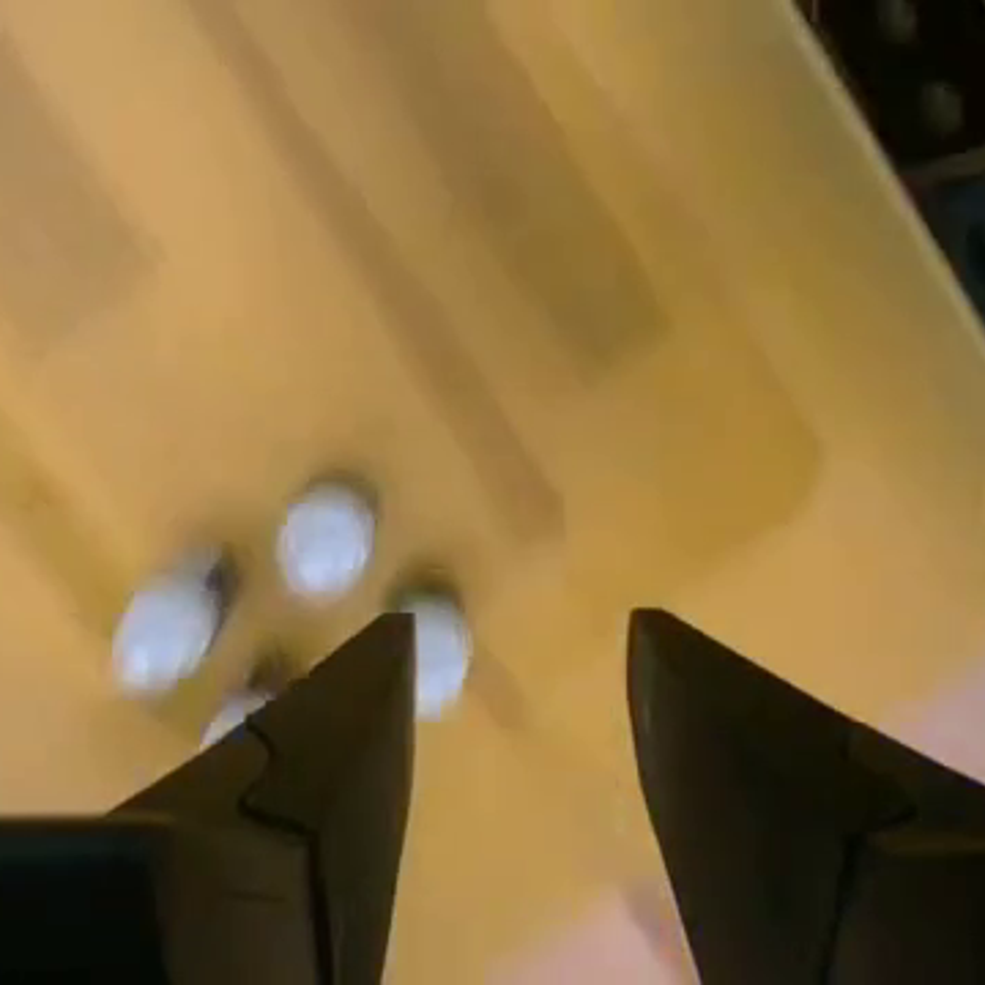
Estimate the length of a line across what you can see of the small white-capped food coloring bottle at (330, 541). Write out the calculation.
Physical span ≈ 1.8 cm
Edges: (277, 541), (373, 541)
Span in pixels = 373 − 277 = 96 px
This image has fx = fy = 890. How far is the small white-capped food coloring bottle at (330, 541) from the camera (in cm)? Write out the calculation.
Depth = focal length × physical span ÷ span in pixels = 890 × 1.8 ÷ 96 = 16.7 cm
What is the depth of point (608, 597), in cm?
21.1
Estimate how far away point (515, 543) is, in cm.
20.7
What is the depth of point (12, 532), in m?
0.200
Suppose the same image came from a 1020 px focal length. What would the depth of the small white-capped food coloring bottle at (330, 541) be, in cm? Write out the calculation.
Depth = focal length × physical span ÷ span in pixels = 1020 × 1.8 ÷ 96 = 19.1 cm
